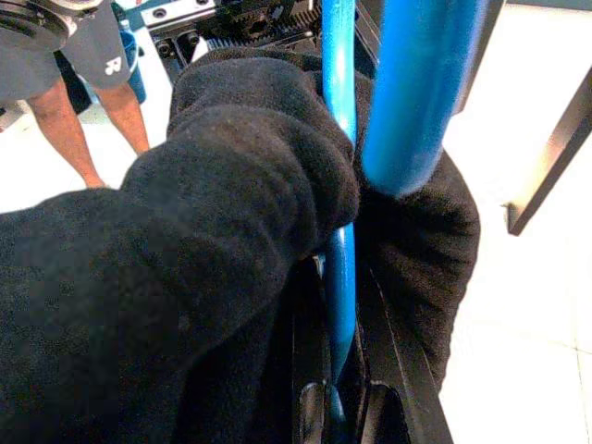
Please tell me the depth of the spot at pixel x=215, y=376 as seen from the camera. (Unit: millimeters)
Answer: 68 millimeters
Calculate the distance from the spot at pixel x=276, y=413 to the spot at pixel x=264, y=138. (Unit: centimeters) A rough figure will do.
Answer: 5 centimeters
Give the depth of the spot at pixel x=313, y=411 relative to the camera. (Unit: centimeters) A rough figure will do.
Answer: 7 centimeters
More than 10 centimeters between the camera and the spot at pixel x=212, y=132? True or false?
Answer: false
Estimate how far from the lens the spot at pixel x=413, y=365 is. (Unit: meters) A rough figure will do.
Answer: 0.07 meters
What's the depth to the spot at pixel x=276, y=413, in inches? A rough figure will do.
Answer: 3 inches
